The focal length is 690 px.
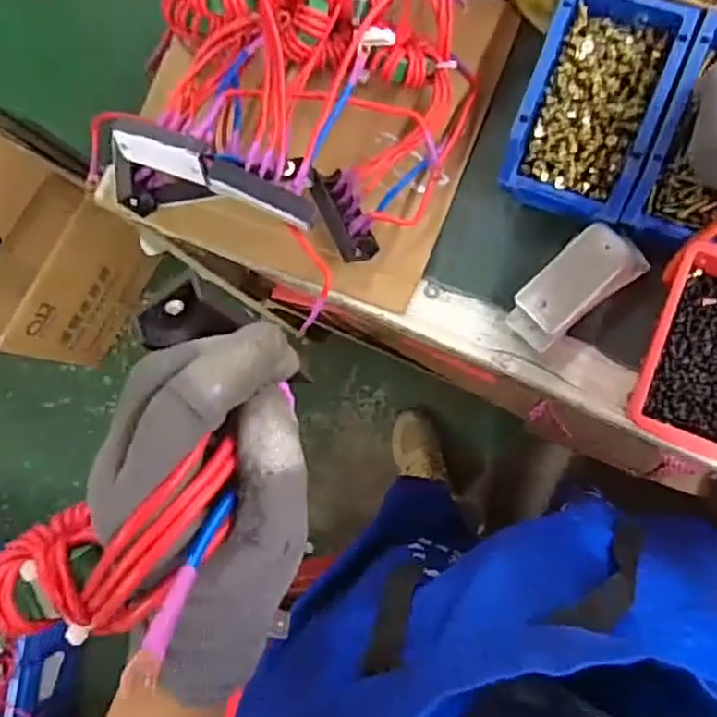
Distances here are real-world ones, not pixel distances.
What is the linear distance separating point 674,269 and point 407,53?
10.63 inches

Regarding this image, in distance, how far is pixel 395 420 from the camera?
4.320 ft

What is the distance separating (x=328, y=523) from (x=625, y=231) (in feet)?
3.08

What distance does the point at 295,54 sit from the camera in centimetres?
53.9

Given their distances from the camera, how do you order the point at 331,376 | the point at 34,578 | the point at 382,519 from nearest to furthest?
the point at 34,578 < the point at 382,519 < the point at 331,376

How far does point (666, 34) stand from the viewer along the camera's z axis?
20.24 inches

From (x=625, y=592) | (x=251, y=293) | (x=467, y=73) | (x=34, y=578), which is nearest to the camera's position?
(x=34, y=578)

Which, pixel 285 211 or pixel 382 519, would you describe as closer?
pixel 285 211

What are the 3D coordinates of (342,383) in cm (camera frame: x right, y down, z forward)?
(-2.8, 5.0, 135.9)

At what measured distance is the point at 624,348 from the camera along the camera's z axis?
1.772 feet

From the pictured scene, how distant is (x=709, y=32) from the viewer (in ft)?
1.62

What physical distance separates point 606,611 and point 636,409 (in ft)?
0.51

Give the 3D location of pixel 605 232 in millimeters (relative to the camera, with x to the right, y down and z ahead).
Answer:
(195, -99, 530)

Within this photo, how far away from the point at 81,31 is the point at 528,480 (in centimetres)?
97.8

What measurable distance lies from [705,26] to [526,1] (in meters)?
0.15

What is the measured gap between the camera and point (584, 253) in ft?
1.74

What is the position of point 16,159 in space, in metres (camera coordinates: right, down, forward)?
(-0.574, -0.336, 1.198)

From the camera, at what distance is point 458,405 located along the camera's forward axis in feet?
4.25

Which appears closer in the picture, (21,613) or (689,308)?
(21,613)

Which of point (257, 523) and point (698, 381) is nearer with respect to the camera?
point (257, 523)

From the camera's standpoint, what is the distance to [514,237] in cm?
57.0

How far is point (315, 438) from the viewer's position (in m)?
1.31

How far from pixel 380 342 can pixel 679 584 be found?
56.9 cm
